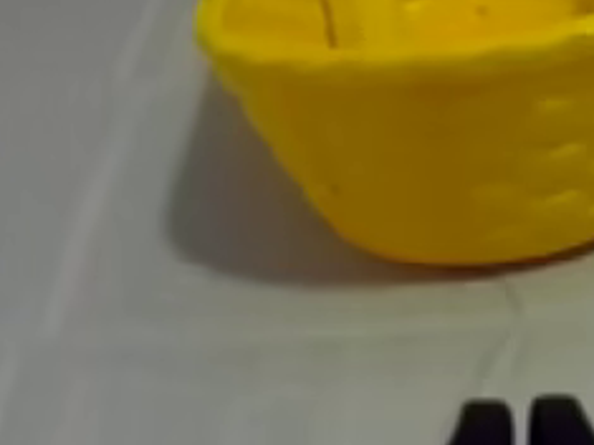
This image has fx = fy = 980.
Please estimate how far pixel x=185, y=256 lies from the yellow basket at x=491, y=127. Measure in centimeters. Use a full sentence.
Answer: The segment joining pixel x=185, y=256 and the yellow basket at x=491, y=127 has a length of 17.0 cm.
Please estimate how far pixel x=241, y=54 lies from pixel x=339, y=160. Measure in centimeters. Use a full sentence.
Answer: The segment joining pixel x=241, y=54 and pixel x=339, y=160 has a length of 5.5 cm.
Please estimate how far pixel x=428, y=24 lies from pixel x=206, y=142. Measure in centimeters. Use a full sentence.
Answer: The segment joining pixel x=428, y=24 and pixel x=206, y=142 has a length of 13.3 cm.
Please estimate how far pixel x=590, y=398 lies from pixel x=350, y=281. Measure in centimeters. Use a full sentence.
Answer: The segment joining pixel x=590, y=398 and pixel x=350, y=281 has a length of 11.4 cm.
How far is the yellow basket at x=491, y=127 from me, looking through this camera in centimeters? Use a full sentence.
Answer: Relative to the camera, the yellow basket at x=491, y=127 sits at a depth of 32.5 cm.
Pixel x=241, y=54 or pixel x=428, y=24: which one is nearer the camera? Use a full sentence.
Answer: Of pixel x=241, y=54 and pixel x=428, y=24, the shallower in depth is pixel x=241, y=54.
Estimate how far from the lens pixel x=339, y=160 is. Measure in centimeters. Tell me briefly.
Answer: The camera depth at pixel x=339, y=160 is 35.6 cm.
